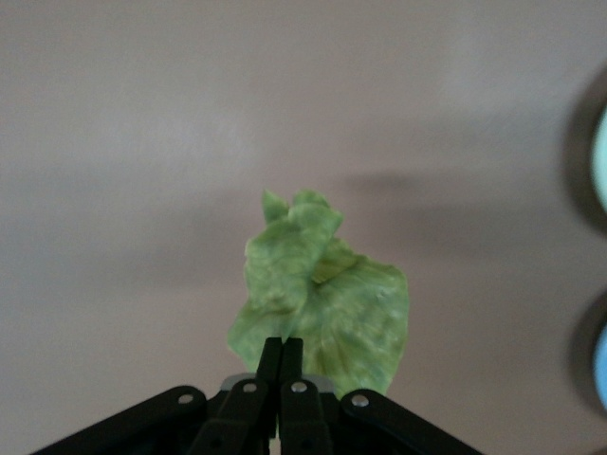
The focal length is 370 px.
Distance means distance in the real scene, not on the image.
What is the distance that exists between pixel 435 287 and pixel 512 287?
3.05 inches

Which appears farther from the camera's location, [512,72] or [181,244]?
[181,244]

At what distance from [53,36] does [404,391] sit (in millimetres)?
503

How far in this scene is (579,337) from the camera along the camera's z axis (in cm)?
38.2

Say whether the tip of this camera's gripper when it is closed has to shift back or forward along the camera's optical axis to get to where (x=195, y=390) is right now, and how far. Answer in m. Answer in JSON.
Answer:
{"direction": "back", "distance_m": 0.049}

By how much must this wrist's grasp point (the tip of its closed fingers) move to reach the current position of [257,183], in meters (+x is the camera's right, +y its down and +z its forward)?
(-0.038, -0.110, 0.198)

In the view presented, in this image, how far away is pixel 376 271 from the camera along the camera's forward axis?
0.170 metres

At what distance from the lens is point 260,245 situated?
0.555 ft

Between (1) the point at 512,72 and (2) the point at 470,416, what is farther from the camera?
(2) the point at 470,416

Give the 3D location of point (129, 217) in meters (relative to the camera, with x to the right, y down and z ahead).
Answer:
(-0.183, -0.015, 0.378)

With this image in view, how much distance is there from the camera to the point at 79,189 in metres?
0.373

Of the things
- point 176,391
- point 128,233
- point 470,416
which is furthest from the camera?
point 470,416

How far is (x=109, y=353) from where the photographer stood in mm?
419

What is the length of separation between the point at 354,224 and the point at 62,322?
0.345m

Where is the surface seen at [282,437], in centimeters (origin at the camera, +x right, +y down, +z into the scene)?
(-0.6, 5.0, 8.8)

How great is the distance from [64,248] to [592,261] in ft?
1.786

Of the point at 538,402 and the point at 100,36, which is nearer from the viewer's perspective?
the point at 100,36

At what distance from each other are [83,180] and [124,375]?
0.745ft

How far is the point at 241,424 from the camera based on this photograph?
0.305ft

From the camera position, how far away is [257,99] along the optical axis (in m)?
0.343

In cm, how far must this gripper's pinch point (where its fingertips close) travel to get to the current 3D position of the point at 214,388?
29.8

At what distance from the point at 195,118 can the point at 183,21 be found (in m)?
0.085

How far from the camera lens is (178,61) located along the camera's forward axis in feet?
1.111

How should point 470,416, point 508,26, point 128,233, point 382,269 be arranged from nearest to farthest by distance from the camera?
point 382,269
point 508,26
point 128,233
point 470,416

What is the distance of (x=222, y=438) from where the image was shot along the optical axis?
0.285 ft

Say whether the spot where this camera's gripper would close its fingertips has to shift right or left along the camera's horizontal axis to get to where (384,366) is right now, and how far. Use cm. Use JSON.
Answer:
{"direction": "right", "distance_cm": 4.5}

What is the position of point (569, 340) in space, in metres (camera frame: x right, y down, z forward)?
(0.277, 0.115, 0.383)
